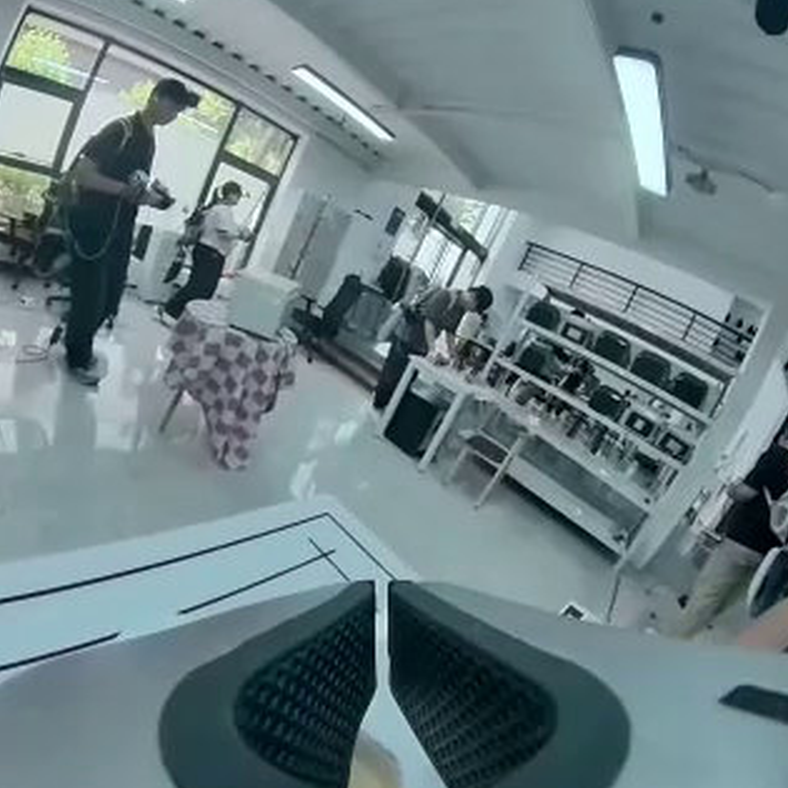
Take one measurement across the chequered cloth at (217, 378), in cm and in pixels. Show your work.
Physical size ≈ 61.3 cm
Edge pixels: (170, 352), (272, 409)
Size in the image = √((272 - 170)² + (409 - 352)²) = 117 px
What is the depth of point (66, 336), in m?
2.073
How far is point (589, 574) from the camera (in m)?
2.765
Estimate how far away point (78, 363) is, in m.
2.162
